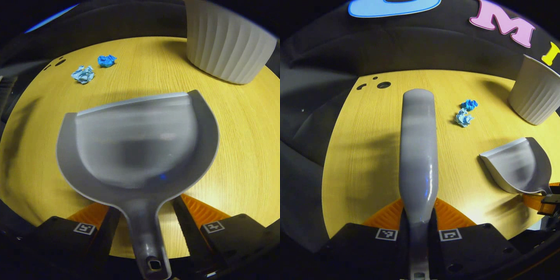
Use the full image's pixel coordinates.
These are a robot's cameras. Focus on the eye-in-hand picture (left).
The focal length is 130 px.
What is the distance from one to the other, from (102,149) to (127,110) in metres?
0.070

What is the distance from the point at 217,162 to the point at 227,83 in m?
0.188

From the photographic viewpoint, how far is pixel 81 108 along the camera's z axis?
193mm

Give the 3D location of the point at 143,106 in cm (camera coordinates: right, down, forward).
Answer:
(0.5, -5.3, 16.6)

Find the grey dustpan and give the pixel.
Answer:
(136, 143)

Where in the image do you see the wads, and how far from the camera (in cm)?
[83,74], 19.8 cm

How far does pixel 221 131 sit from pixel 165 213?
5.57 inches

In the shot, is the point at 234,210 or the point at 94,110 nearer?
the point at 234,210

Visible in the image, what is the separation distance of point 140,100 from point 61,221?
0.591 feet

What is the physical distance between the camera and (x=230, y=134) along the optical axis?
14.2 cm

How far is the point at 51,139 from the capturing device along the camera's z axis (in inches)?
7.07

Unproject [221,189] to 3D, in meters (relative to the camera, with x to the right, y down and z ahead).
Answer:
(0.100, 0.069, 0.118)

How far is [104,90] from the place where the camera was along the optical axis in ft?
0.662

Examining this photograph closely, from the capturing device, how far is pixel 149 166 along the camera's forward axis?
0.469 feet

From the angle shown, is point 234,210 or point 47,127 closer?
point 234,210

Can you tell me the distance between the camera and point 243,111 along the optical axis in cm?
15.1

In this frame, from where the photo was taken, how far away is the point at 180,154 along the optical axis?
14.3 cm

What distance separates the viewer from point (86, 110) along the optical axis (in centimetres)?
17.5

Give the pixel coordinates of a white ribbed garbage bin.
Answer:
[226,43]
